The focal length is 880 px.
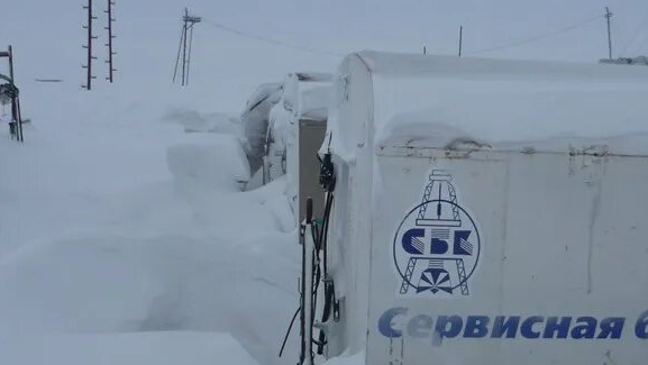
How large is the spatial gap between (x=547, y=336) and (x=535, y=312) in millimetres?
164

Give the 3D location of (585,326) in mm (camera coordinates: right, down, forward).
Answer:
(1577, 865, 5194)

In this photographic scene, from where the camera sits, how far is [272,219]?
13488 millimetres

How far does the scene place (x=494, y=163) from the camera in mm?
5097

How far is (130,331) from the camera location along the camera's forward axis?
25.3 feet

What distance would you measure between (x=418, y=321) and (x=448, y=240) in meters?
0.51

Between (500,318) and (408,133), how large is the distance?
4.05 feet

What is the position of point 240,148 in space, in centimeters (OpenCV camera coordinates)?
(-184, -75, 1968)

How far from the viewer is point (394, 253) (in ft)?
16.7

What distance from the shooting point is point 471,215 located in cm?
510

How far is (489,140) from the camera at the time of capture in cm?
509

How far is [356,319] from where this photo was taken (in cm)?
567

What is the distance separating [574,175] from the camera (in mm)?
5138

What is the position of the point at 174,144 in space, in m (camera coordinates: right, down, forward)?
(-3.12, -0.80, 18.55)

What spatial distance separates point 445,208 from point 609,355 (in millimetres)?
1365

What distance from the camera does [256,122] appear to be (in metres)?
21.1
